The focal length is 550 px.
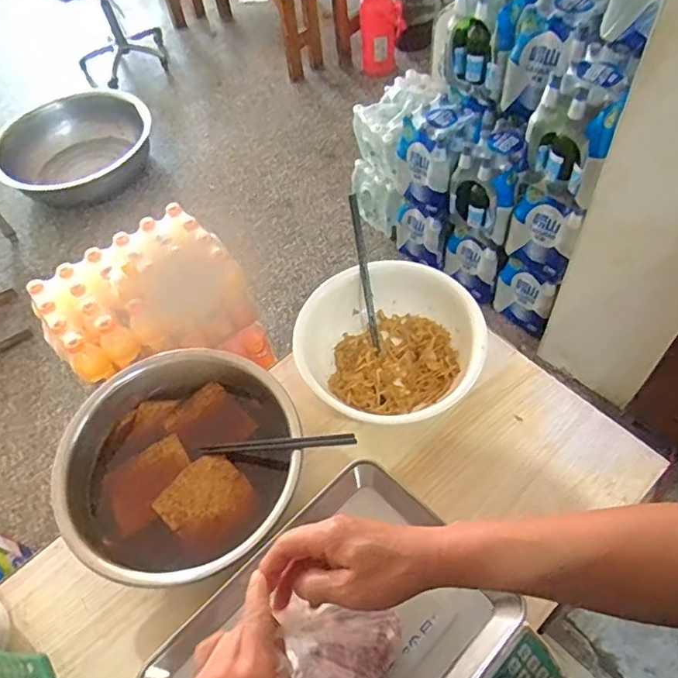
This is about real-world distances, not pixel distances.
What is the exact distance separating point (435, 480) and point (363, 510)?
0.160m

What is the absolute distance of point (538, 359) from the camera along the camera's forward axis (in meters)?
1.716

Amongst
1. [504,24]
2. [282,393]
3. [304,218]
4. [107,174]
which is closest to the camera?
[282,393]

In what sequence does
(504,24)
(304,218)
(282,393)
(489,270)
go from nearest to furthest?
(282,393) → (504,24) → (489,270) → (304,218)

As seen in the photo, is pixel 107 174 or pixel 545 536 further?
pixel 107 174

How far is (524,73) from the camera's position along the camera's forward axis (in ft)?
4.765

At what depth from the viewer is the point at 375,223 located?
2.068 metres

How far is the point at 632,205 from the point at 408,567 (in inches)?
39.75

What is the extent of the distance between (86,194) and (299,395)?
77.81 inches

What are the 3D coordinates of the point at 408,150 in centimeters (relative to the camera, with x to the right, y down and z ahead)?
(20.7, -55.0, 163.7)

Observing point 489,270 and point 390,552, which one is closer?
point 390,552

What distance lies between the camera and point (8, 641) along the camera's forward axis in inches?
24.05

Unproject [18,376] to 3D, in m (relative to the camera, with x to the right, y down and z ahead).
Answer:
(-1.048, 0.126, 1.826)

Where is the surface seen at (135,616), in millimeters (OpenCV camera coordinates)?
(-245, 336, 650)

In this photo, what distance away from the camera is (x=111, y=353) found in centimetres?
108.4

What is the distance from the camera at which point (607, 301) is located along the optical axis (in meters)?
1.353

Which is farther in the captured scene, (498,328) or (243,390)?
(498,328)

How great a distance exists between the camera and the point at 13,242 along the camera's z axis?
2.255m

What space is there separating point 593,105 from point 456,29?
55.8 centimetres

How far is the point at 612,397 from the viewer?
1.555m

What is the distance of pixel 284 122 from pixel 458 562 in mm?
2409

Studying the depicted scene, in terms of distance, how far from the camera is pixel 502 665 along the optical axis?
1.741 ft

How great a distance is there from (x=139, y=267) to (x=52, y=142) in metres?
1.635
